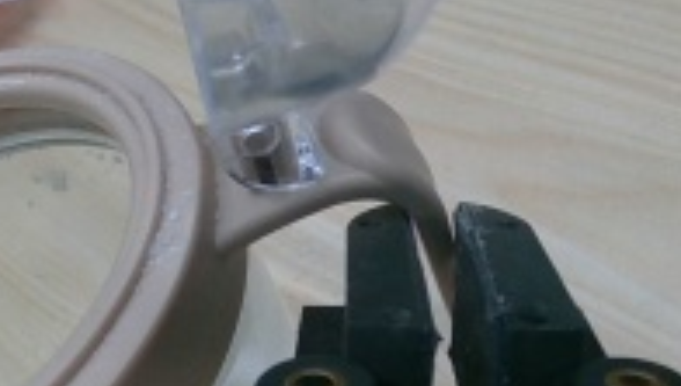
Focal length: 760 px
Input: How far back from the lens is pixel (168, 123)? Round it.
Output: About 0.09 m.
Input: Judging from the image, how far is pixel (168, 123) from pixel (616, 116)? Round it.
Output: About 0.15 m.
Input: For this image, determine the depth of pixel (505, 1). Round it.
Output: About 0.25 m.
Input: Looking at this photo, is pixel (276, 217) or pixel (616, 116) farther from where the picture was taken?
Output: Pixel (616, 116).
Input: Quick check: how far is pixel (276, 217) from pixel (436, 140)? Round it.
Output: About 0.15 m.
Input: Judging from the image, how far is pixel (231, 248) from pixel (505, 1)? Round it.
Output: About 0.20 m.
